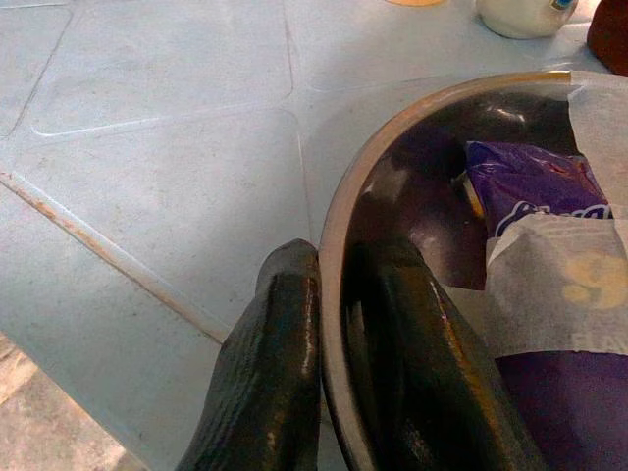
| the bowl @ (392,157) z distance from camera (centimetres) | 11.7 |
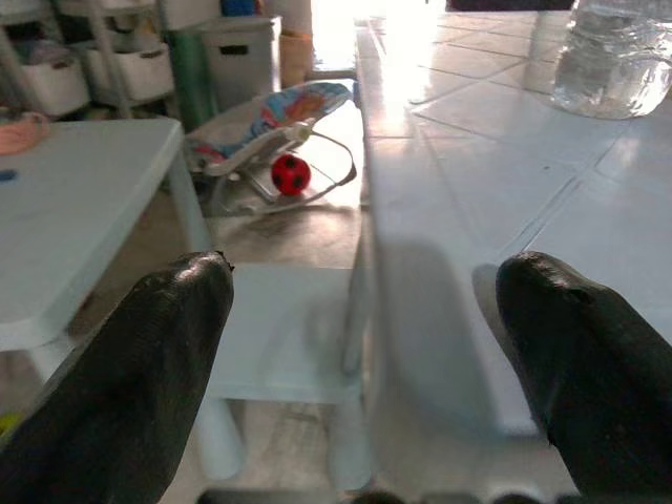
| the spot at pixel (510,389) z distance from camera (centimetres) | 9.3 |
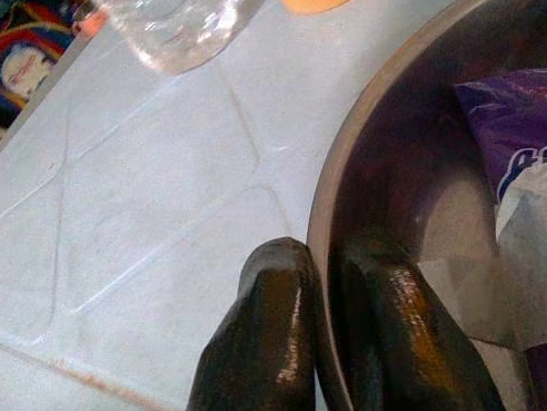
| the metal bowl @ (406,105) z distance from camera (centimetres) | 12.6 |
